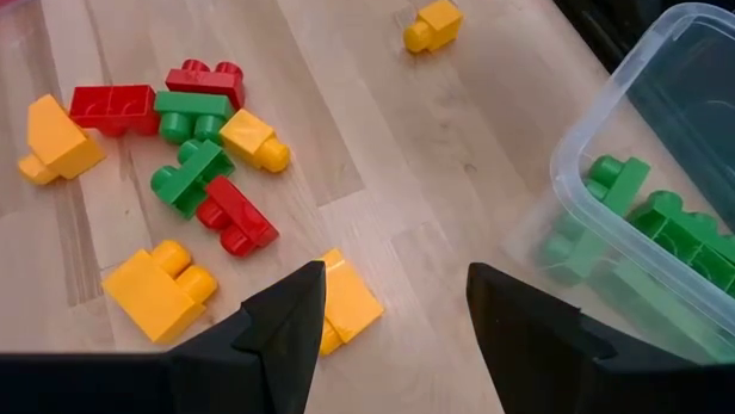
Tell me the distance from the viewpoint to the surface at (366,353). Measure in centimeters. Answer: Approximately 30.3 cm.
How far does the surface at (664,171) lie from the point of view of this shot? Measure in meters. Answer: The depth is 0.379 m.
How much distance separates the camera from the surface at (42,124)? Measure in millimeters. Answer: 324 mm.
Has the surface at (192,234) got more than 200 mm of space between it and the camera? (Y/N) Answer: Y
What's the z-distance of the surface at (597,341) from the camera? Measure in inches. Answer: About 2.5 in.
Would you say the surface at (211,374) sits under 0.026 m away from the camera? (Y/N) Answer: N
